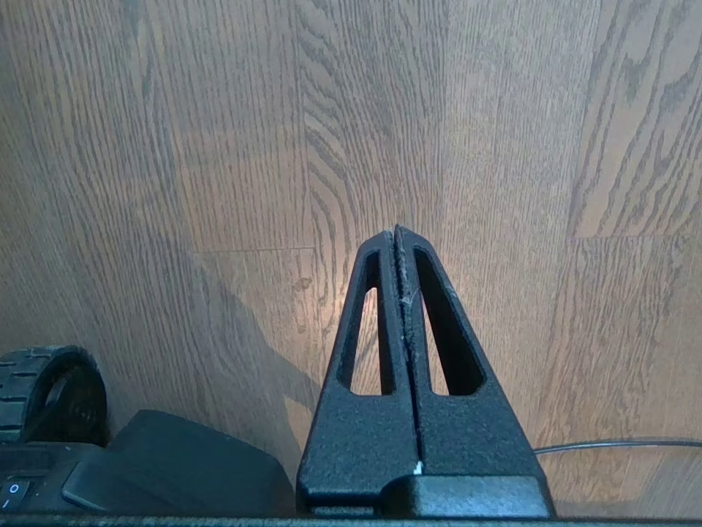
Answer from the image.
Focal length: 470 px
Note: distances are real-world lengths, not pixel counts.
distance the point at (314, 230) and the point at (86, 146)
22.5 cm
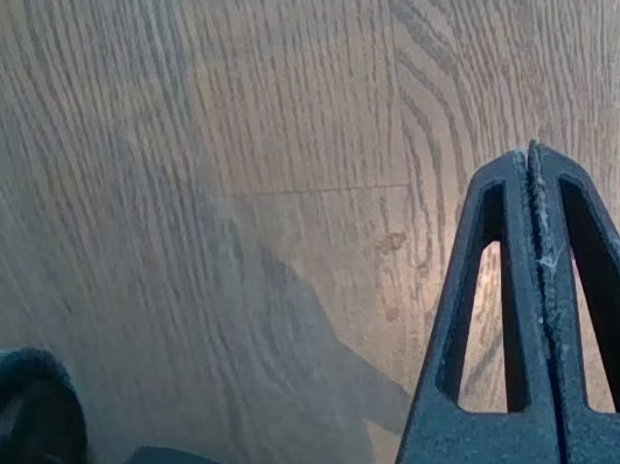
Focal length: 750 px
distance the point at (325, 361) and the point at (452, 34)
24.7 cm
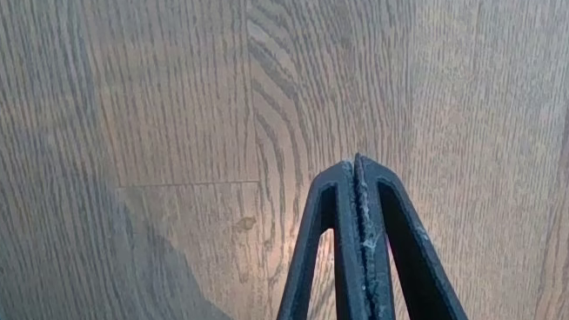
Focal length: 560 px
distance the point at (405, 143) and the point at (391, 43)
8.2 cm
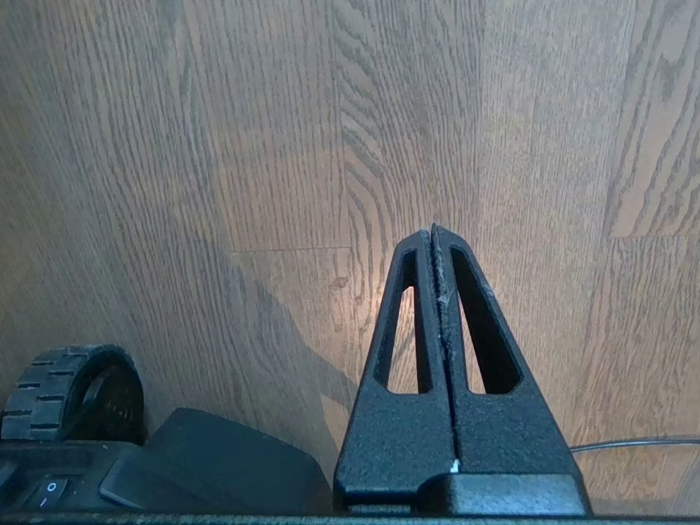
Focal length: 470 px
distance the point at (173, 152) and the point at (46, 313)
24.4 cm
